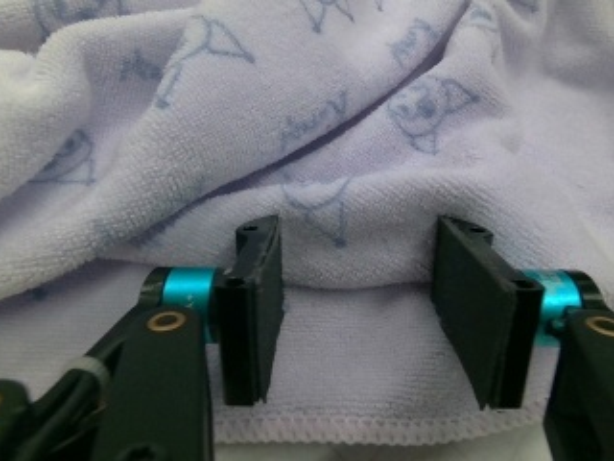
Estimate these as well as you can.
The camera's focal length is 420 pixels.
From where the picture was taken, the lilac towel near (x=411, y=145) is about 0.12 meters away.
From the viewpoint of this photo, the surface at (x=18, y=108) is 0.09 meters away.
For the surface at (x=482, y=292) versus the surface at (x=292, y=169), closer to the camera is the surface at (x=482, y=292).
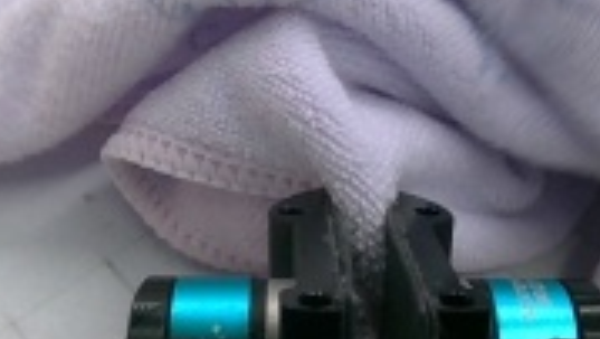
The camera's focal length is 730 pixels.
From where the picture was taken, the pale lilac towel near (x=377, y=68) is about 0.10 meters away.
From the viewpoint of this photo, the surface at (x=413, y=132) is 0.11 meters away.
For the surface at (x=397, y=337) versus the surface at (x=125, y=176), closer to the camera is the surface at (x=397, y=337).
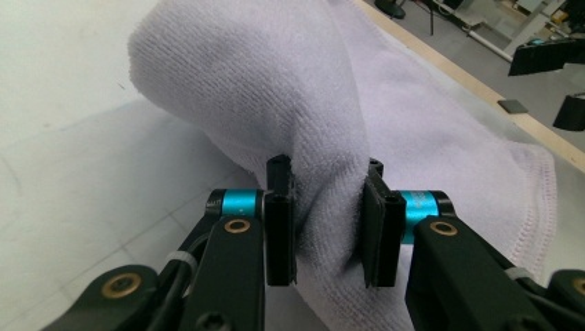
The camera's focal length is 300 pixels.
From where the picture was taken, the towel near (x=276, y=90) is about 0.08 meters away.
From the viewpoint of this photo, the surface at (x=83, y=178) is 0.12 meters away.
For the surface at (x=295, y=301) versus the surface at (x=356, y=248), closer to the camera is the surface at (x=356, y=248).
